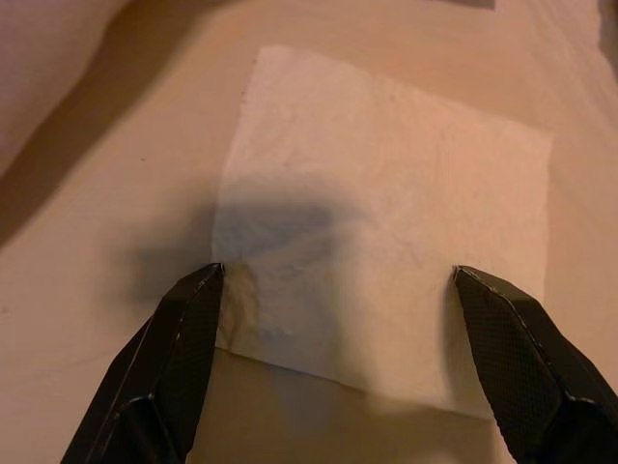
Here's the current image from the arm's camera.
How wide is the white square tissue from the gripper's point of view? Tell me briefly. Around 9.7 cm across.
